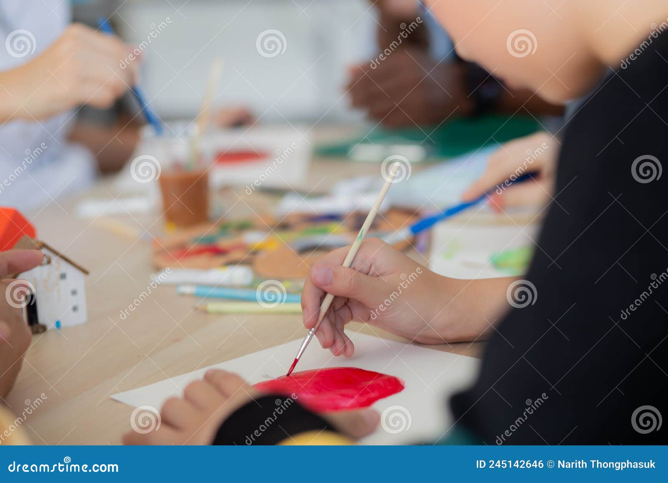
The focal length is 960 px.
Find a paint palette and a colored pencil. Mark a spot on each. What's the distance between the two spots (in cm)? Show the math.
Paint palette: pixel (269, 241), depth ≈ 99.8 cm
Colored pencil: pixel (236, 294), depth ≈ 86.1 cm
Offset in the image plane ≈ 5.2 cm
Depth offset = 99.8 − 86.1 = 13.7 cm
Total distance = √(offset in the image plane² + depth offset²) = √(5.2² + 13.7²) = 14.7 cm
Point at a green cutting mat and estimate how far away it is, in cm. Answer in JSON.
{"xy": [441, 137], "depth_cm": 146.6}
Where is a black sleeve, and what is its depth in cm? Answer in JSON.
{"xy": [268, 421], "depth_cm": 64.4}
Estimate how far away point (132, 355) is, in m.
0.772
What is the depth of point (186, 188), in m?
1.094
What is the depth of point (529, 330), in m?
0.616
